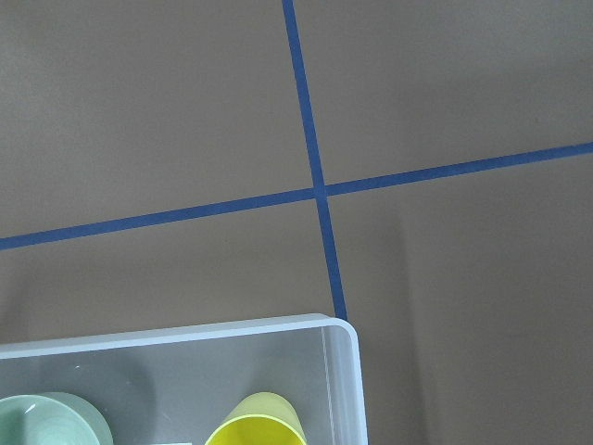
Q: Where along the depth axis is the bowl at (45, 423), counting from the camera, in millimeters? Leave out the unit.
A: 366
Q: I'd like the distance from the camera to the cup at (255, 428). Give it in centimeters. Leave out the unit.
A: 35.7
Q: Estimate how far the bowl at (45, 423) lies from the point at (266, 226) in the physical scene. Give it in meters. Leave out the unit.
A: 0.252
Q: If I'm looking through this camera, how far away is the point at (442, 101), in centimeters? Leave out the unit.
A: 39.0
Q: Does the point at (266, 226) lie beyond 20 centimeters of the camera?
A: Yep.
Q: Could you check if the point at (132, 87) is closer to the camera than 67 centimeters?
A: Yep.
